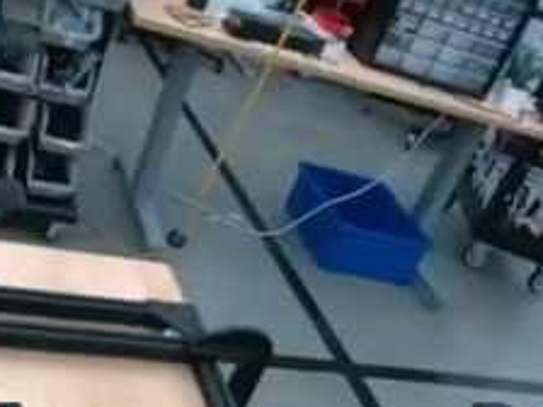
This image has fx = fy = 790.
[request] Tell me whether the point at (10, 88) is closer to the camera than the point at (408, 350).
[reply] yes
[request] is the point at (338, 291) further away than 12 ft from cam
[reply] no
[request] how far the point at (47, 333) from the point at (83, 37)
[reply] roughly 5.4 ft
